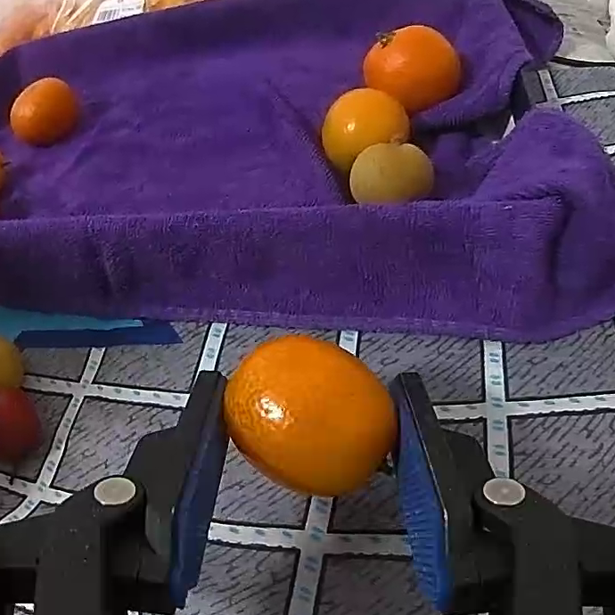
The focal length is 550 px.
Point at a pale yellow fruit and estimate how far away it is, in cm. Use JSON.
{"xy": [389, 175], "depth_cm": 18.0}
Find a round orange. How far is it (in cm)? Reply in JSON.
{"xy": [309, 415], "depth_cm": 10.0}
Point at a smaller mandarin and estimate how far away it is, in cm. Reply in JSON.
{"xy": [47, 106], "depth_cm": 27.4}
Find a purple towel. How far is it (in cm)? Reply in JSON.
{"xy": [191, 194], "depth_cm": 22.6}
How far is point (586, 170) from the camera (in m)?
0.142
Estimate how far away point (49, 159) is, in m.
0.272
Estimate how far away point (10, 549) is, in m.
0.065
